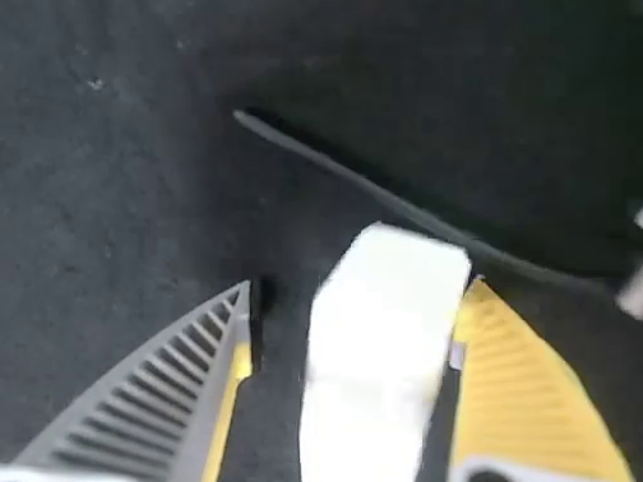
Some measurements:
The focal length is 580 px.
Between the spot at x=171, y=387 and the spot at x=123, y=269, the one that comes first in depth is the spot at x=171, y=387.
From the lens, the spot at x=211, y=444 is about 9.4 centimetres away.
The distance between the lens and the blurred white block at x=382, y=358 is 9.6 centimetres.
